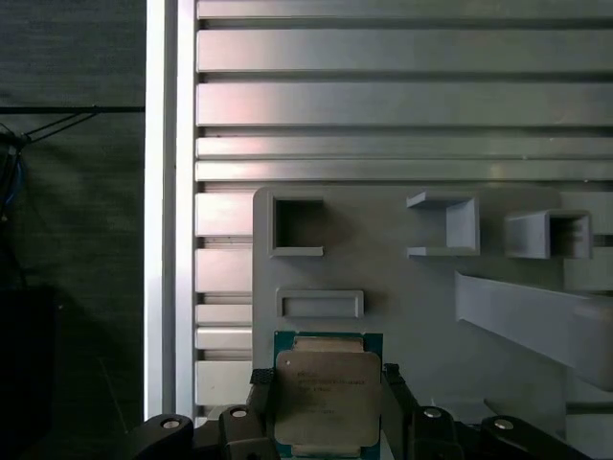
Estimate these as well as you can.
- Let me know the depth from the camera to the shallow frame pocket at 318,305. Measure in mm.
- around 254 mm
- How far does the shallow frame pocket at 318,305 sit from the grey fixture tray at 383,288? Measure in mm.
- around 47 mm
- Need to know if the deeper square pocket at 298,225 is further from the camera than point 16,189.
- no
